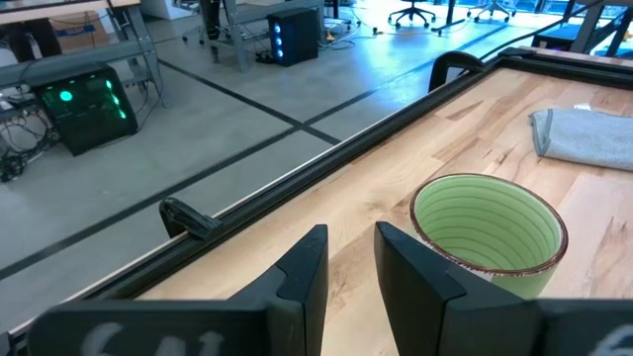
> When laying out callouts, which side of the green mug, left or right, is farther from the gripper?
Right.
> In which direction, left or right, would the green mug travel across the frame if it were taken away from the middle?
Right.
